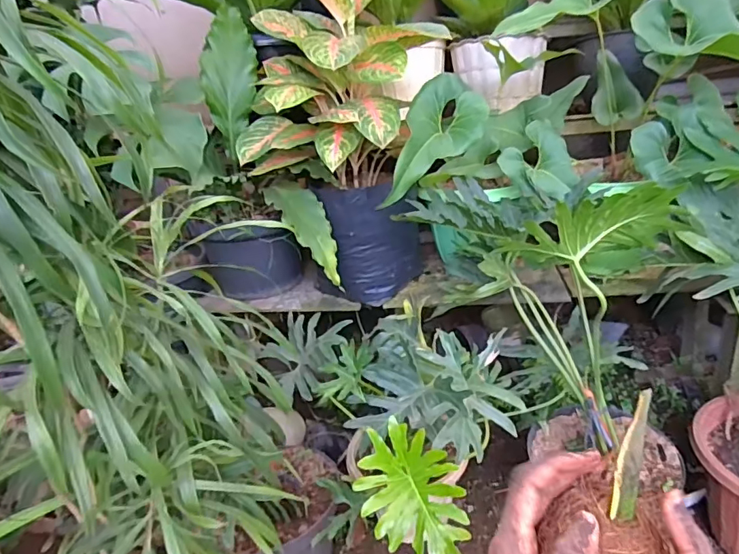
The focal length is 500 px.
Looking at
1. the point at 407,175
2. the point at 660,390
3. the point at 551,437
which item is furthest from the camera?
the point at 660,390

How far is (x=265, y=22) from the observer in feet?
3.337

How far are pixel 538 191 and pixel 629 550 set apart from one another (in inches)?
28.51

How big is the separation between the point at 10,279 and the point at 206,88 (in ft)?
2.580

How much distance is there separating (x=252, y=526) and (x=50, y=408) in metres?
0.317

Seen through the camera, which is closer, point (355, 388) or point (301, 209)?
point (355, 388)

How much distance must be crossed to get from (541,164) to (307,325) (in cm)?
56.4

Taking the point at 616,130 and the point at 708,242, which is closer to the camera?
the point at 708,242

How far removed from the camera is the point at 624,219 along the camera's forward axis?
71.1cm

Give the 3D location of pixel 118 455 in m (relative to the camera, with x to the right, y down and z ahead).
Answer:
(-0.232, 0.166, 0.493)

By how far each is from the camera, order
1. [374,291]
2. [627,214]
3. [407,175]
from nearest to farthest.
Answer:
1. [627,214]
2. [407,175]
3. [374,291]

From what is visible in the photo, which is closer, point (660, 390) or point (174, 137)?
point (174, 137)

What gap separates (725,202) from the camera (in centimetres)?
78.6

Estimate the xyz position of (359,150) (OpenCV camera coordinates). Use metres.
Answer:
(-0.019, -0.276, 1.086)

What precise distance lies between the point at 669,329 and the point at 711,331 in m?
0.236

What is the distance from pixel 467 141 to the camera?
35.17 inches

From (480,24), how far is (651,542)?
1217 mm

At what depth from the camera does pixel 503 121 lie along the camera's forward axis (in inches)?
39.79

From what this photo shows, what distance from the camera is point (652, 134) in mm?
824

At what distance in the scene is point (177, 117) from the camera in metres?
0.952

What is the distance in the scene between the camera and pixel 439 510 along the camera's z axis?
0.665m

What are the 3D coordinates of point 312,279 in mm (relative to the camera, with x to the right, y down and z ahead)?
(-136, 4, 1238)

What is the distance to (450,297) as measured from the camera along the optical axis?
909mm
